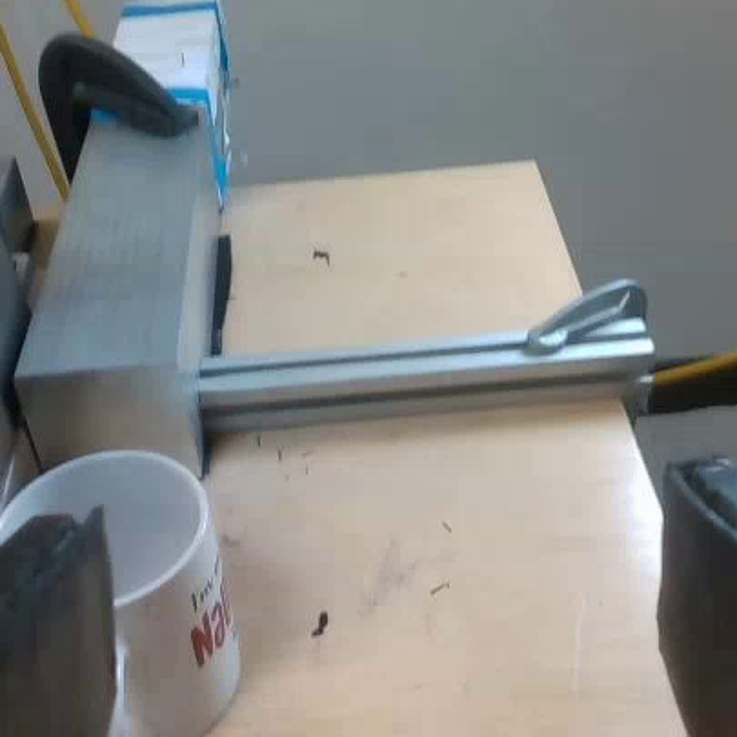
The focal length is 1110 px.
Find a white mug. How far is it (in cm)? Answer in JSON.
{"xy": [168, 577], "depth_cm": 39.5}
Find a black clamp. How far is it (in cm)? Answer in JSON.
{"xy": [117, 82], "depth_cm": 72.4}
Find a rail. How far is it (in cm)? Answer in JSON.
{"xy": [426, 364], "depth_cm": 58.1}
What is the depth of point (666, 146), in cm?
140.4
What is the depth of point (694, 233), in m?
1.484
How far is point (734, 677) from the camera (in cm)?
10.1
